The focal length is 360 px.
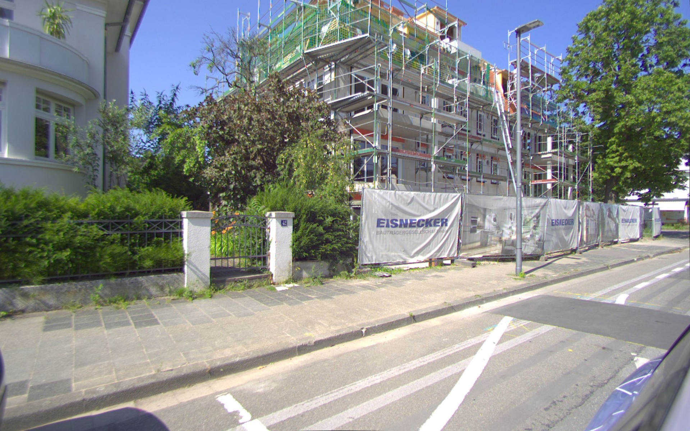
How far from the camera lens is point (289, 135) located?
33.2ft

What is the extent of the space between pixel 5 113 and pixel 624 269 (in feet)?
56.2

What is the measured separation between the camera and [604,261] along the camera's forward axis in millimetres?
11203

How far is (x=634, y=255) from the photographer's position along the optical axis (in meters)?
13.1

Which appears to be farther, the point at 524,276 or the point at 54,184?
the point at 54,184

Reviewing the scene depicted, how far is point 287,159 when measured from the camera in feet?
32.4

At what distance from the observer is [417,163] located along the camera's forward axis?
19172 millimetres

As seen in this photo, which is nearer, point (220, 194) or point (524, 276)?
point (524, 276)

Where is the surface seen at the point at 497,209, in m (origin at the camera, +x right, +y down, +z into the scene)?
(4.66, -0.05, 10.55)

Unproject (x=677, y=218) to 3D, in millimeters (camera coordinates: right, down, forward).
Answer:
(41160, 880, 43589)

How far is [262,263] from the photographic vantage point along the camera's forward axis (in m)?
7.52

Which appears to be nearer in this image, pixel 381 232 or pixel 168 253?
pixel 168 253

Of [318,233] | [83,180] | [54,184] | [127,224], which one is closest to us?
[127,224]

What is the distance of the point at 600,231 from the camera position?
15760 mm

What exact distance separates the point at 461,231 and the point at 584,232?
24.3ft

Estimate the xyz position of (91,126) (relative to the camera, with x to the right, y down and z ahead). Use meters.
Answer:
(-6.34, -2.08, 9.09)

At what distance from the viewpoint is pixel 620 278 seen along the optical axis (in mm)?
8803

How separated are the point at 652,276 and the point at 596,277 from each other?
1.44 meters

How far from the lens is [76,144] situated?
30.3 ft

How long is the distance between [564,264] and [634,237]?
47.7ft

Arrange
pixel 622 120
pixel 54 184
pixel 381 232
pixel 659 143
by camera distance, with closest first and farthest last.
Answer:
pixel 381 232 → pixel 54 184 → pixel 659 143 → pixel 622 120

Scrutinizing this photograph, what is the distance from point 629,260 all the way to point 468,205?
6.62 meters

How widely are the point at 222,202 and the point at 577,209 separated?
41.9 ft
